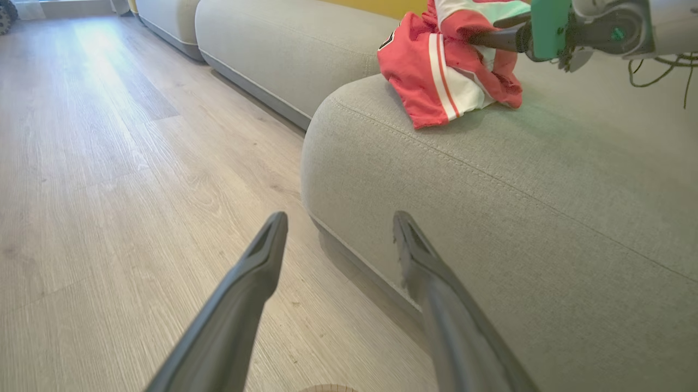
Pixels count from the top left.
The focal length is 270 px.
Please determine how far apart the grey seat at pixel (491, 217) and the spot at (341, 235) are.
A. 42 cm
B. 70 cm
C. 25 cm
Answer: C.
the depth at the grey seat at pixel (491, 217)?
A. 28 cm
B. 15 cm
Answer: A.
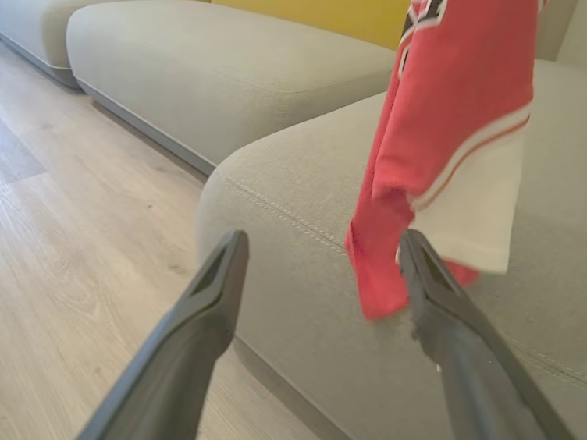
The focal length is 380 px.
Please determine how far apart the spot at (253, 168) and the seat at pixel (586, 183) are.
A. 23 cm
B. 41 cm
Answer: B.
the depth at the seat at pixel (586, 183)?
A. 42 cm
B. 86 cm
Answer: A.
